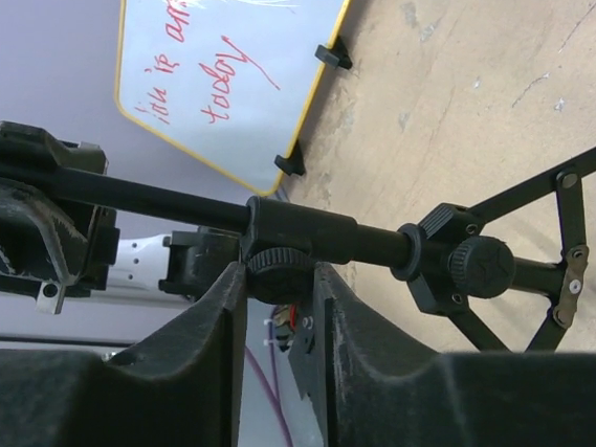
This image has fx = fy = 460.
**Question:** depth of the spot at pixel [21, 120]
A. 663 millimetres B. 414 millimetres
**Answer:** A. 663 millimetres

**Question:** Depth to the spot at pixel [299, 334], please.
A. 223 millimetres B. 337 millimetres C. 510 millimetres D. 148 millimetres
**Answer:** C. 510 millimetres

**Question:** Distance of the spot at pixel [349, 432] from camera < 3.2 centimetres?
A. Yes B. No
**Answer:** B. No

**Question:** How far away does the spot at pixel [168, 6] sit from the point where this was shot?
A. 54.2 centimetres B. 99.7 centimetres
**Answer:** A. 54.2 centimetres

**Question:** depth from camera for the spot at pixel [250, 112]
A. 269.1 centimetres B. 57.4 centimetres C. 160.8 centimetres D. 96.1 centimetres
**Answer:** B. 57.4 centimetres

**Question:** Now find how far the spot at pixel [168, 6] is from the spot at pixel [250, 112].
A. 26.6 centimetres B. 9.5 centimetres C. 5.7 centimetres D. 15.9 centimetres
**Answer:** D. 15.9 centimetres

